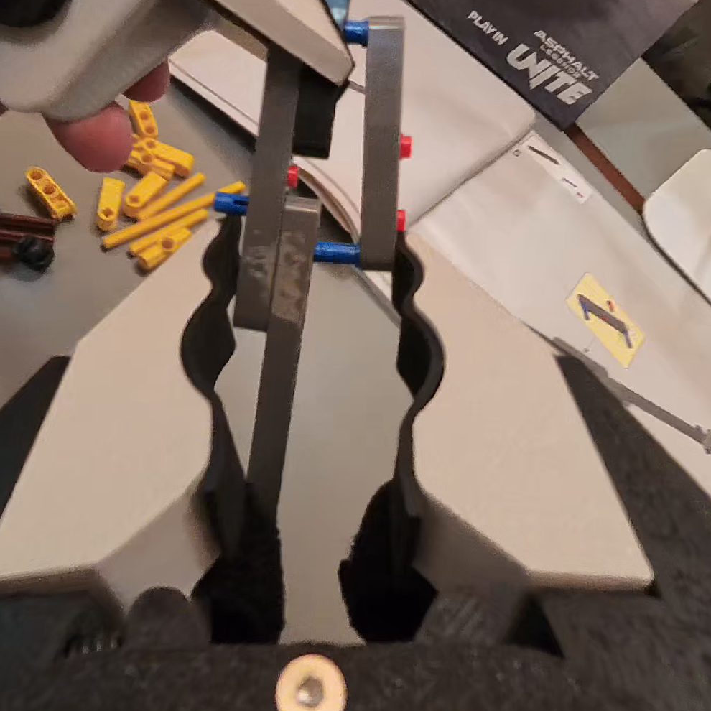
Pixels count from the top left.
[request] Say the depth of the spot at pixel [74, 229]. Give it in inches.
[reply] 8.7 inches
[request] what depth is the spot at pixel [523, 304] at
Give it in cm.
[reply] 30.8 centimetres
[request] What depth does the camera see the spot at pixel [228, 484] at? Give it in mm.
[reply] 84 millimetres
